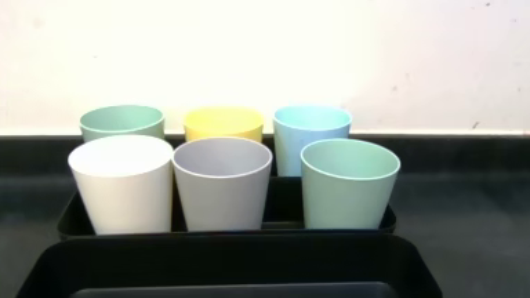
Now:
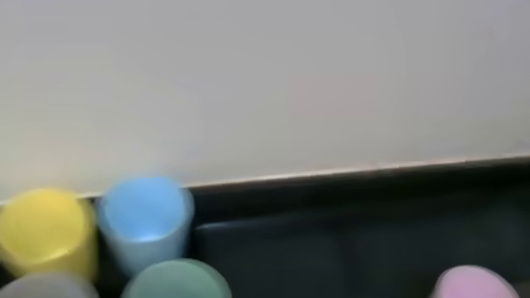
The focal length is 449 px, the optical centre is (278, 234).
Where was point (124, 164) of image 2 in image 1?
[291, 91]
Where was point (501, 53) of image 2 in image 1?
out of view
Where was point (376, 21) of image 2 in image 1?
out of view
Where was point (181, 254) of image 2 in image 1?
hidden
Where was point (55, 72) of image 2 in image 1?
out of view
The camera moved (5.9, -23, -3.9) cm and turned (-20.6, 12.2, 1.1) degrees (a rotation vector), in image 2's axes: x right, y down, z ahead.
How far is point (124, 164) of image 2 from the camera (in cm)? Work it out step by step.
Same point in image 1: (291, 91)
Lens distortion: small
With the camera's turn undone = (291, 91) rotated by (20.6, -12.2, -1.1) degrees = (180, -125)
Parallax in y = -125 - 164 = -289 px
Pixels from centre = -125 - 234 = -359 px
Depth = (focal length * move down - pixels from centre * move ahead) / parallax = (449 * (-23) - (-359) * (-3.9)) / (-289) = (-10327 - 1400.1) / (-289) = -11727.1 / (-289) = 40.6 cm
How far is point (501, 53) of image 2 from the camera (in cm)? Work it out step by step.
Same point in image 1: out of view, so can't triangulate
Estimated depth ~ 43.1 cm
